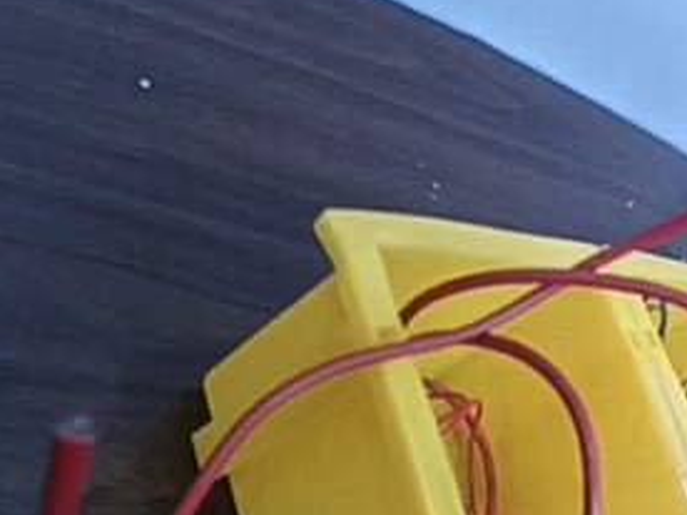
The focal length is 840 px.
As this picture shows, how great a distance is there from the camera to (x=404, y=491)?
163 millimetres

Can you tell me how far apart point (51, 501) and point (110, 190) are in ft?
0.357

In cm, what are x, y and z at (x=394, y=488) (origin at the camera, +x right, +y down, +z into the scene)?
(1.1, 4.8, 17.0)

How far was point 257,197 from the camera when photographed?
0.298m

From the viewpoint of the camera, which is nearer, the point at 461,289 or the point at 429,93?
the point at 461,289

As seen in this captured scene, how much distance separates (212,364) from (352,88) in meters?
0.180

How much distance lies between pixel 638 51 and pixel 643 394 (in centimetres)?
42.8

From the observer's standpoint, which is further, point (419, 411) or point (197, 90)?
point (197, 90)

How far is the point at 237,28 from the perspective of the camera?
13.82 inches

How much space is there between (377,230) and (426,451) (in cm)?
5.3

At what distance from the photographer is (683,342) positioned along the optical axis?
0.345m

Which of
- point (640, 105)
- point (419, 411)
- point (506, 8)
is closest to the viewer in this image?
point (419, 411)

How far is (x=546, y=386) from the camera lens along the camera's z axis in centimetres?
26.4

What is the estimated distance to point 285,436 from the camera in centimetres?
19.9

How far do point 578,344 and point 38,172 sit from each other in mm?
176

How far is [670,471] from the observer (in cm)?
22.9

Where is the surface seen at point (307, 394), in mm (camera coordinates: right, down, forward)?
(-8, 31, 190)

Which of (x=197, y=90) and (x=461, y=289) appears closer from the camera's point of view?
(x=461, y=289)

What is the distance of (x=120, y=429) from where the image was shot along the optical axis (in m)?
0.213

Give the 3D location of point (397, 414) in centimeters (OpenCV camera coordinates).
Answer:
(1.1, 3.1, 16.4)

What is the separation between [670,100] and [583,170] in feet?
0.706

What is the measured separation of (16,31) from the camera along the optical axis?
0.881ft

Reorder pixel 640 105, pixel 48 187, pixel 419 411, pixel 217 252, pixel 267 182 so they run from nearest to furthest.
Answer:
pixel 419 411 < pixel 48 187 < pixel 217 252 < pixel 267 182 < pixel 640 105
